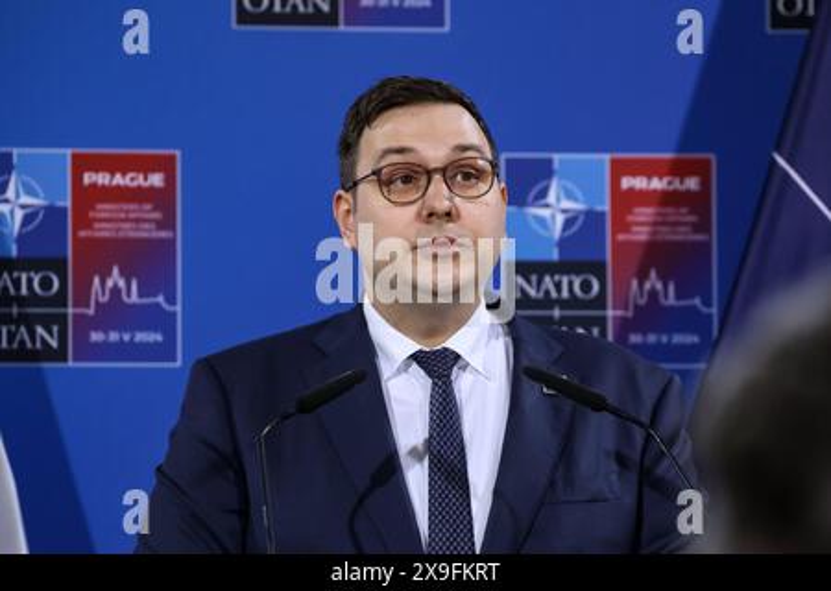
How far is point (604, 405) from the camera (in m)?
3.87
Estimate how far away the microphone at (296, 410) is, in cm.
383.7
